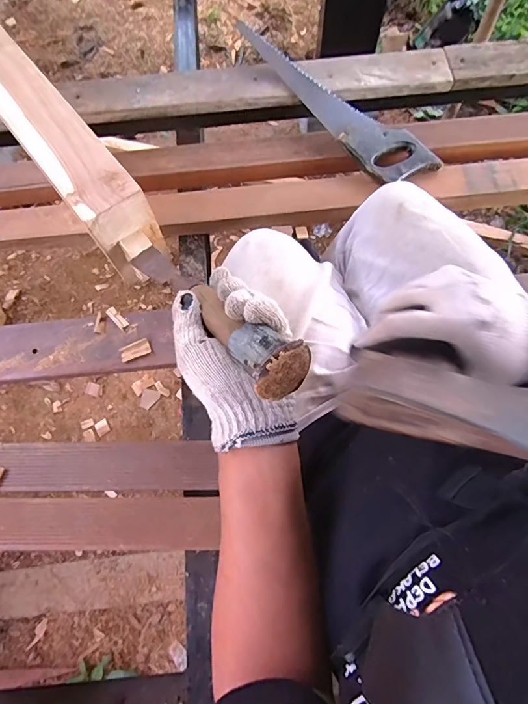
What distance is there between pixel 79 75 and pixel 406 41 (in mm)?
1842

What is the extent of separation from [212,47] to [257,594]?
9.208 ft

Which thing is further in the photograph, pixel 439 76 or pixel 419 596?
pixel 439 76

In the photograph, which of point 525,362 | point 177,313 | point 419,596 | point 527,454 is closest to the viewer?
point 527,454

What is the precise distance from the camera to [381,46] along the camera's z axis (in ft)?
7.160

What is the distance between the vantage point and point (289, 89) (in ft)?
2.426

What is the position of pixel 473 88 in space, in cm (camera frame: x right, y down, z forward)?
(40.8, -51.3, 76.7)

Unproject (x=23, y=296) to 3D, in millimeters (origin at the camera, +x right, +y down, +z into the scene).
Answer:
(-1048, -242, 1714)

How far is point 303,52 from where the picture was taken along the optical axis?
223.0 centimetres

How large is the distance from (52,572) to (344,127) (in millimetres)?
1562

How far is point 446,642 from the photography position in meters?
0.151

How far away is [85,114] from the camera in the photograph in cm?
74.4

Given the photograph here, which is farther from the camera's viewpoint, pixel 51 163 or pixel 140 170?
pixel 140 170

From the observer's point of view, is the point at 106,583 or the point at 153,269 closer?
the point at 153,269

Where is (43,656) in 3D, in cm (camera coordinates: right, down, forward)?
(-71.7, 98.8, 127.7)

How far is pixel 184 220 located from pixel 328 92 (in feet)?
1.189

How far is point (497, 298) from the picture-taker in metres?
0.251

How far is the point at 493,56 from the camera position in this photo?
76.0 cm

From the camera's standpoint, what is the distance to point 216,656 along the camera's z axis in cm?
29.5

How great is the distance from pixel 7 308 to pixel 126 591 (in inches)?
48.63

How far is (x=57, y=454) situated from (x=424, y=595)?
1.778 ft

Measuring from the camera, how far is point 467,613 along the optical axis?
147mm

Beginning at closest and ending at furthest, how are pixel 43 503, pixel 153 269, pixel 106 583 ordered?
pixel 153 269 → pixel 43 503 → pixel 106 583
